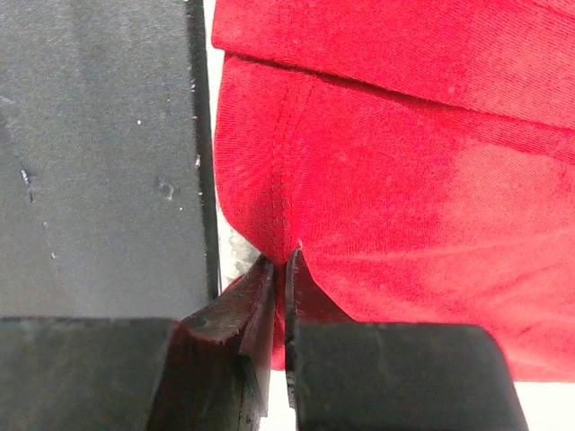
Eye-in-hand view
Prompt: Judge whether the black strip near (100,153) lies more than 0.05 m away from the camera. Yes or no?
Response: yes

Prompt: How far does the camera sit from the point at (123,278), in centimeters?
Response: 15.1

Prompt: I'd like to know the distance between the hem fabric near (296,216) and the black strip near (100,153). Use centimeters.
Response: 7.4

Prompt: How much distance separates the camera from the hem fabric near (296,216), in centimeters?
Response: 13.7

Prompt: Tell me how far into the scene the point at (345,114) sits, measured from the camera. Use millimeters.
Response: 125

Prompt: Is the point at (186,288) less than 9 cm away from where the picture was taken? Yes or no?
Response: no

